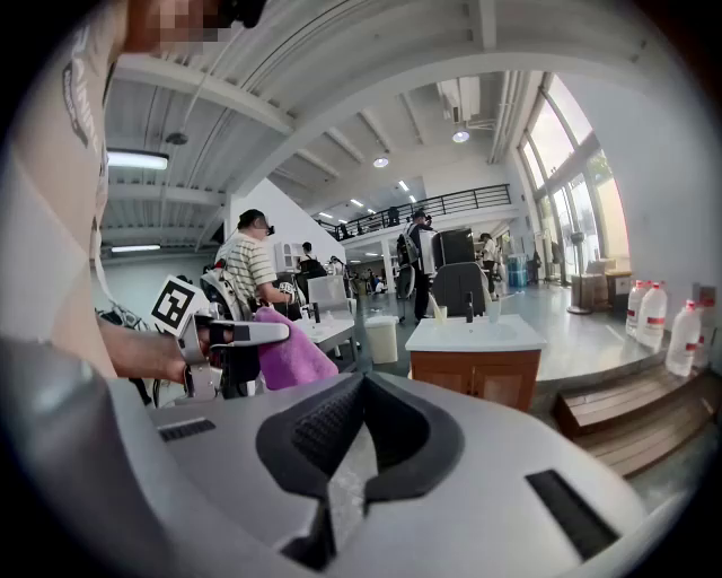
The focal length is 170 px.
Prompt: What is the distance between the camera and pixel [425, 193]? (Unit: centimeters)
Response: The camera is 596.8 cm from pixel [425, 193].

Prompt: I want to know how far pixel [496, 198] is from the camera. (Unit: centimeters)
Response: 491.8 cm from the camera.

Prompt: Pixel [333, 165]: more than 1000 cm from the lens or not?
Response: No

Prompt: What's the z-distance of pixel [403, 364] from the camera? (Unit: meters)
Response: I'd estimate 1.451 m.

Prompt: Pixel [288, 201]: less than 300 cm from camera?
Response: No

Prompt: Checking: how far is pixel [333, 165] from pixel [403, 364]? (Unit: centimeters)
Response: It's about 796.0 cm.

